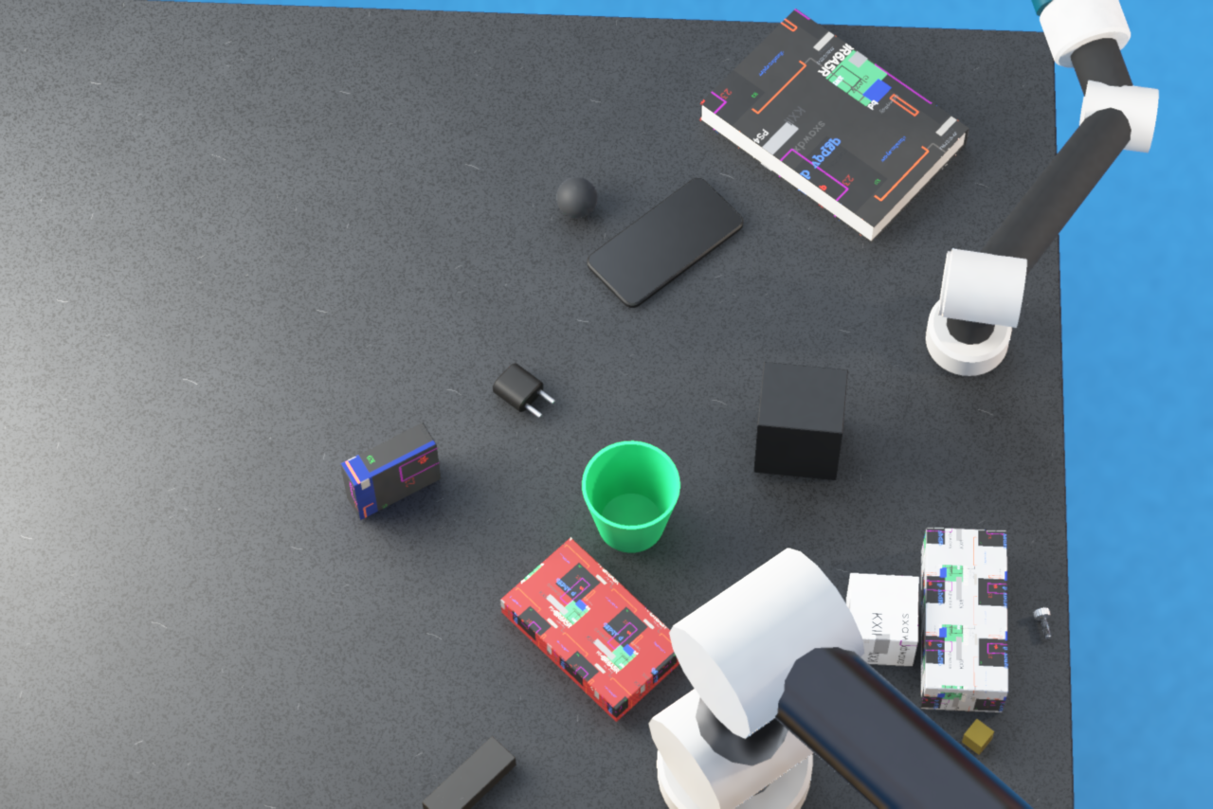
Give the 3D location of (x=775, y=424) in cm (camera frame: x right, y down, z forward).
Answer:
(15.2, 1.8, 265.6)

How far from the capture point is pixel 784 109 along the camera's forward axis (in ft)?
9.486

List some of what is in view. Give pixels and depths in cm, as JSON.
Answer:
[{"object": "cup", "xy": [630, 494], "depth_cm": 272.9}, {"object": "cube", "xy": [978, 736], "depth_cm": 260.1}]

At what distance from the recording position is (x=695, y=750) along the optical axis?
97.07 inches

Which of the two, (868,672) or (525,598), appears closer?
(868,672)

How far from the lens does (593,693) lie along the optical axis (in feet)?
8.613

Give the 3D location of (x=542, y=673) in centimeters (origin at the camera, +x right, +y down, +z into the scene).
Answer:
(-5.7, 24.0, 265.2)

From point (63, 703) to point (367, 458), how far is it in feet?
1.136

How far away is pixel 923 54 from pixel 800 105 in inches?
6.01

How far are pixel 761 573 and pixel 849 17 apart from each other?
1.641 metres

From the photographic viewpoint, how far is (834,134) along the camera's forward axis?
2878 mm

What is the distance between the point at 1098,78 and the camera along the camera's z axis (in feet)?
8.930

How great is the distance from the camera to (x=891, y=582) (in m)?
2.629

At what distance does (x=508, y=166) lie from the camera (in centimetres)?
289.9

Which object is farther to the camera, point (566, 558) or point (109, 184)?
point (109, 184)

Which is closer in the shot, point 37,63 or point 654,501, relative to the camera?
point 654,501

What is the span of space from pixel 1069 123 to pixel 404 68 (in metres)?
1.095

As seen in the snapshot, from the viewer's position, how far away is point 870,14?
3.797 meters
